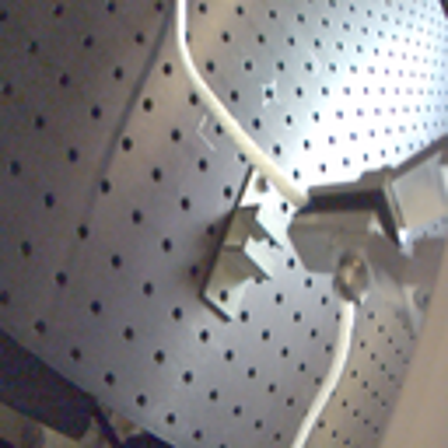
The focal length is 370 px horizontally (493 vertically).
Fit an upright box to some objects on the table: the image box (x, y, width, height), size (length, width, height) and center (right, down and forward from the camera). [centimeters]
- metal bracket: [203, 172, 87, 146]; [8.3, 4.4, 2.9]; [2.2, 1.3, 25.7] cm

